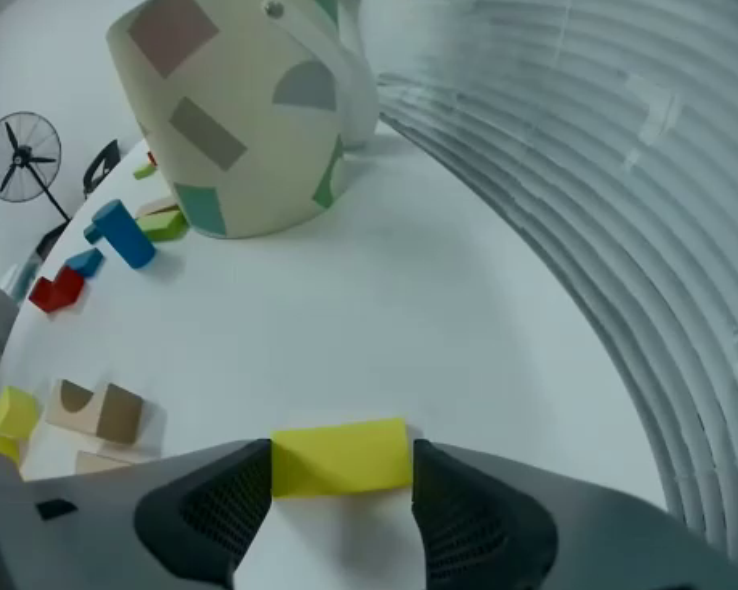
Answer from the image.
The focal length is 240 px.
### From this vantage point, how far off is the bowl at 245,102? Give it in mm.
Roughly 120 millimetres

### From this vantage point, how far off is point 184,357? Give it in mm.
Roughly 129 millimetres

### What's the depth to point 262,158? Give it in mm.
Roughly 154 millimetres

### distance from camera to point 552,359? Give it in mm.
Roughly 143 millimetres

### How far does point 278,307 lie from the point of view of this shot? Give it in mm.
Roughly 156 millimetres

